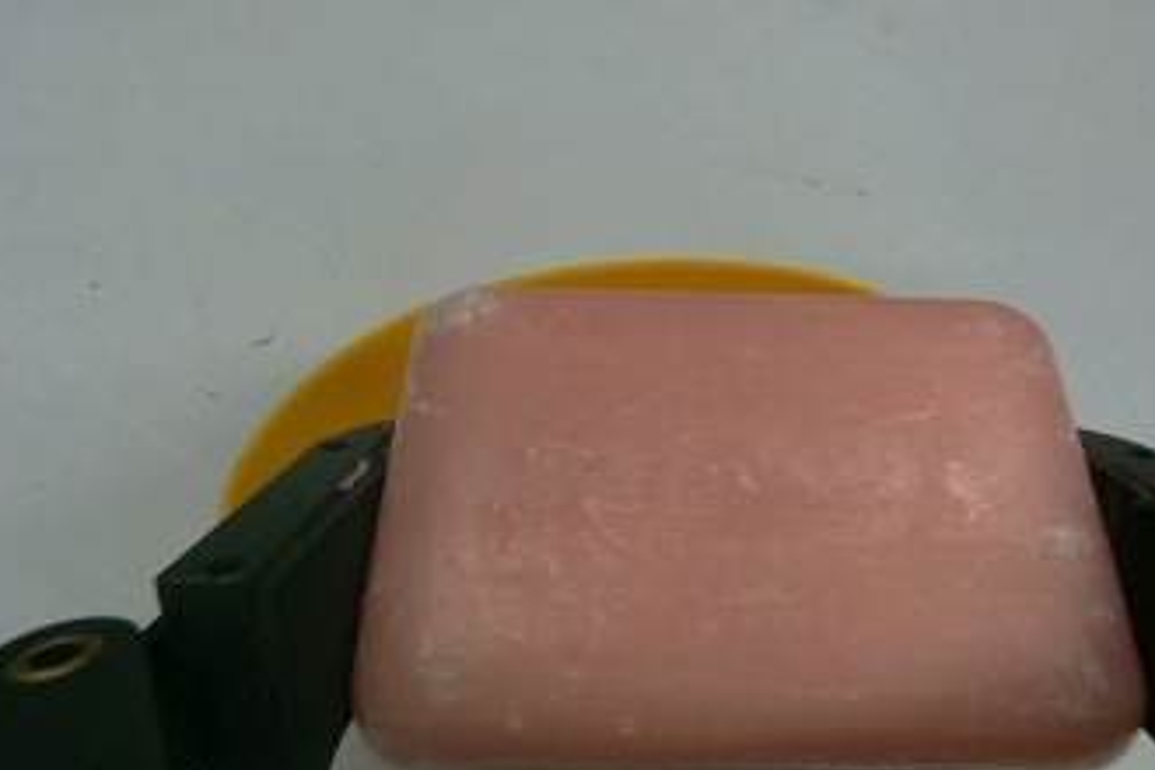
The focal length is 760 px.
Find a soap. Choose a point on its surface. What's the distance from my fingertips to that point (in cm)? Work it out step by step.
Where the fingertips would meet: at (712, 470), depth ≈ 11.4 cm
Soap: at (743, 561), depth ≈ 7.2 cm
Forward = object depth - fingertip depth = 7.2 - 11.4 = -4.2 cm
Right of the fingertips ≈ -0.1 cm
Down from the fingertips ≈ 0.6 cm
Straight-line distance = √(forward² + right² + down²) = √((-4.2)² + (-0.1)² + 0.6²) = 4.2 cm
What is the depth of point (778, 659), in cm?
6.8
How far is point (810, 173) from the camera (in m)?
0.21
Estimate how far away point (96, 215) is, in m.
0.19
